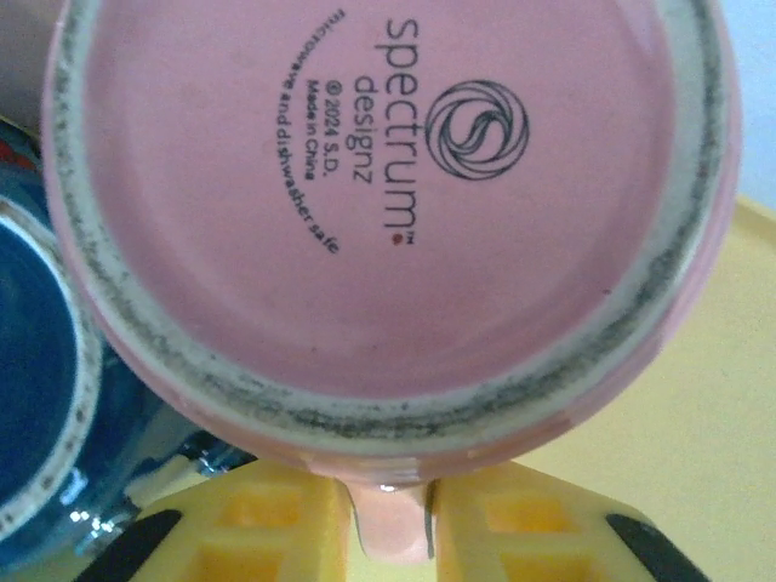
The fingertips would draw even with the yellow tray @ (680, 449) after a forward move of 5 cm.
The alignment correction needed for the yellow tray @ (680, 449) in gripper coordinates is 10 cm to the right and 5 cm down.
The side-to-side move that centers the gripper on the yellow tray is 10 cm to the right.
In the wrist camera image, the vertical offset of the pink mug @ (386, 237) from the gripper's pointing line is 5 cm up.
